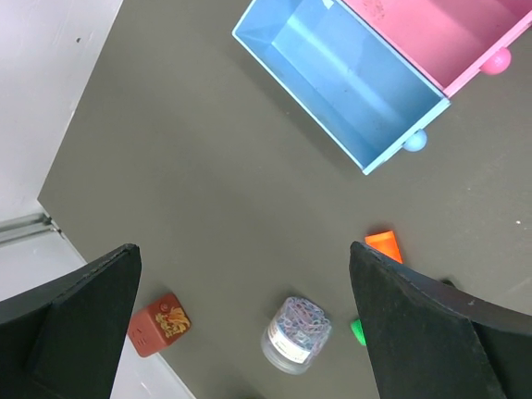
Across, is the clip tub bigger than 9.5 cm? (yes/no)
no
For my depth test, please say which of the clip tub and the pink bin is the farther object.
clip tub
